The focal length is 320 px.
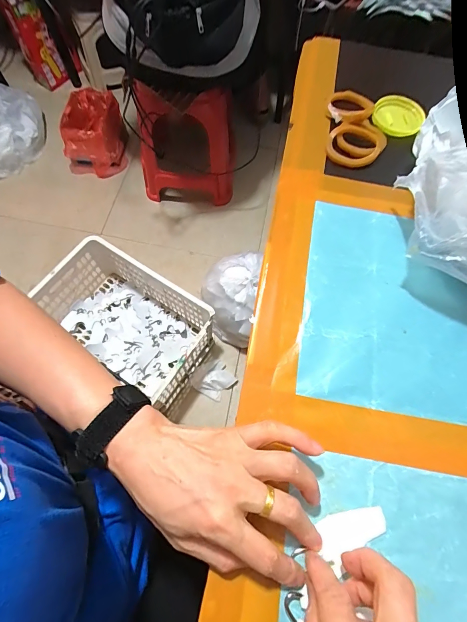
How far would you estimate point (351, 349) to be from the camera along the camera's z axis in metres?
0.305

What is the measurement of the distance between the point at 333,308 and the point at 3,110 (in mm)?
1580

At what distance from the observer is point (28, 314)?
26.9 cm

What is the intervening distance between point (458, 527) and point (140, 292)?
99.0 centimetres

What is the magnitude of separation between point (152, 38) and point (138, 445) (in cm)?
81.2

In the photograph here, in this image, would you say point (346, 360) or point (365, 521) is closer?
point (365, 521)

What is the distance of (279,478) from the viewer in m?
0.220

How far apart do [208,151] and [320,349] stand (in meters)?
0.937

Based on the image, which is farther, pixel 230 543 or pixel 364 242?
pixel 364 242

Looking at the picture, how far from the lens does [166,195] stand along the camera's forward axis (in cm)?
125.1

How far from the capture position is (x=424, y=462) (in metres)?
0.272

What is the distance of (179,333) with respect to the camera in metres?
1.028

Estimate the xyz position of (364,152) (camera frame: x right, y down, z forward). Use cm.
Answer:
(16.2, -19.6, 39.4)

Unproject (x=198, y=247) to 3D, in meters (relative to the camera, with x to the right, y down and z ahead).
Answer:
(-0.130, -0.238, 1.191)

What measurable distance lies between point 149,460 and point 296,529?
114 millimetres

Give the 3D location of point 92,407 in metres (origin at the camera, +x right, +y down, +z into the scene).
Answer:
(-0.109, 0.075, 0.247)

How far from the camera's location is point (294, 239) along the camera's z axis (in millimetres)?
351

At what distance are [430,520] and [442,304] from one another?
19.5 centimetres

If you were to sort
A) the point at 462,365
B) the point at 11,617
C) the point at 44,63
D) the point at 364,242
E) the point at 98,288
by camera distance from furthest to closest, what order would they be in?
the point at 44,63 → the point at 98,288 → the point at 364,242 → the point at 462,365 → the point at 11,617

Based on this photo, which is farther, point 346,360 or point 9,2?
point 9,2

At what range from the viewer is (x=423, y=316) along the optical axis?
1.046 feet

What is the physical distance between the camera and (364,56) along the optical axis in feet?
1.601

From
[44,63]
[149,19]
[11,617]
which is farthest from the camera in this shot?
[44,63]
